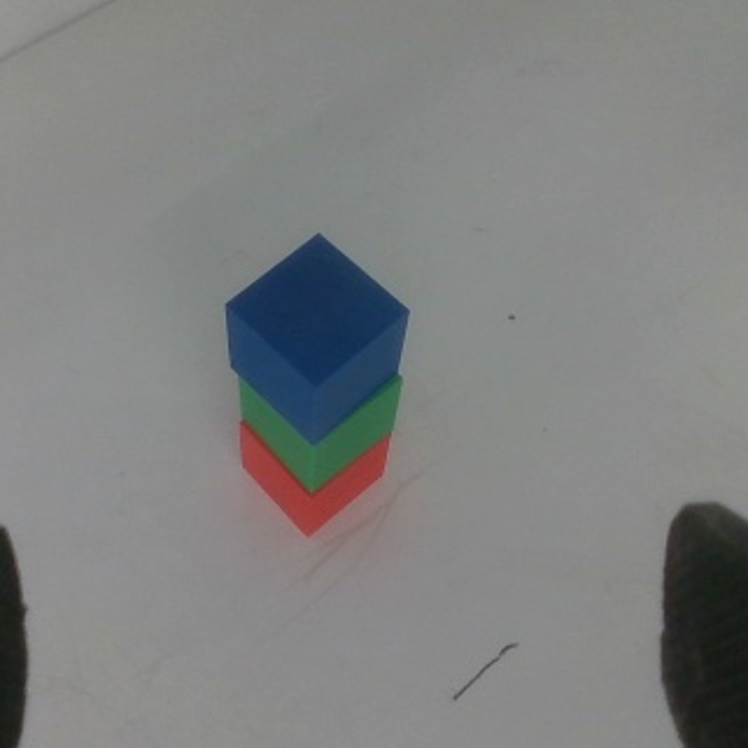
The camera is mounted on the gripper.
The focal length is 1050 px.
From the wrist camera view, how far is the solid blue cube at 313,318 from the fingertips? I need it in millimetres. 279 mm
